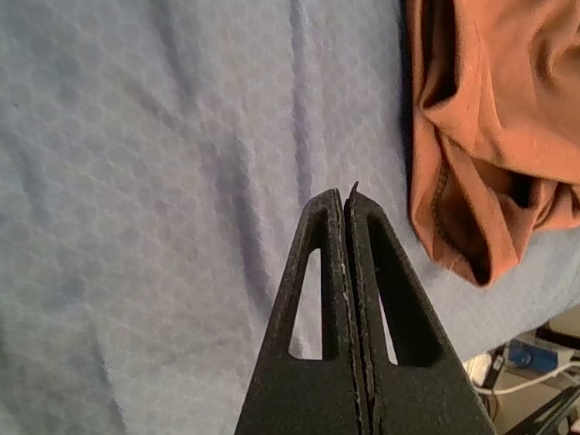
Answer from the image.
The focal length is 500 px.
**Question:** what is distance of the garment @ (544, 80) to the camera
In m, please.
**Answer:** 0.302 meters

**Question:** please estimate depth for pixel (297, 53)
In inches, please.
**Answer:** 7.9 inches

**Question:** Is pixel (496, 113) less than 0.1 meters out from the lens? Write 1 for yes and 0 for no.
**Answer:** 0

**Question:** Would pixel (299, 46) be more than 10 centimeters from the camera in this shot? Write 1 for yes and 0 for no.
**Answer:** 1

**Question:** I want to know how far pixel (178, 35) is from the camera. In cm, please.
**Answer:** 16.6 centimeters

